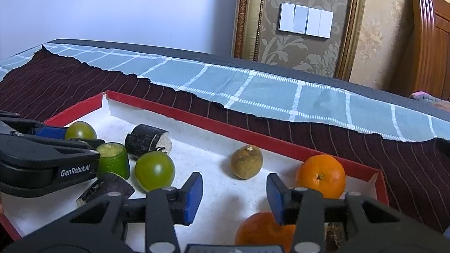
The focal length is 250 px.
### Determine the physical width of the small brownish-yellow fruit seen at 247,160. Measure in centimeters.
3.0 centimeters, roughly.

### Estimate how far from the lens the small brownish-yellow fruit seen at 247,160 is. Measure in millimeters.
208 millimeters or so.

